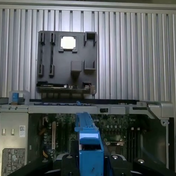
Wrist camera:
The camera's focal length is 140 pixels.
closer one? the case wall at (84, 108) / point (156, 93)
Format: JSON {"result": "case wall at (84, 108)"}
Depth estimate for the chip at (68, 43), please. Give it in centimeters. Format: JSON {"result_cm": 48.6}
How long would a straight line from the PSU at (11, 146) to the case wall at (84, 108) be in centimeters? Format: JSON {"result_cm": 18.5}
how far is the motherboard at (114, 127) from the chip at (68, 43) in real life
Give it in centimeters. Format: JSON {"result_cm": 32.1}
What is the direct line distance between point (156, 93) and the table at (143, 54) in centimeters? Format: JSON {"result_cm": 14.7}
